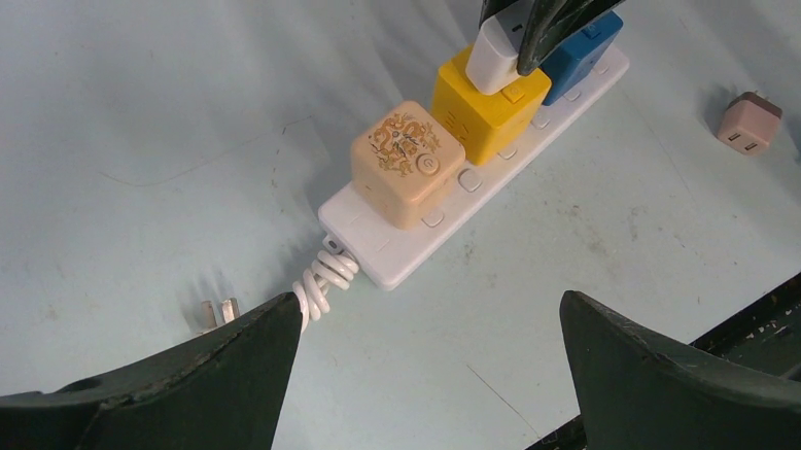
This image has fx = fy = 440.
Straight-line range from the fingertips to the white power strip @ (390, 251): 16.9 centimeters.
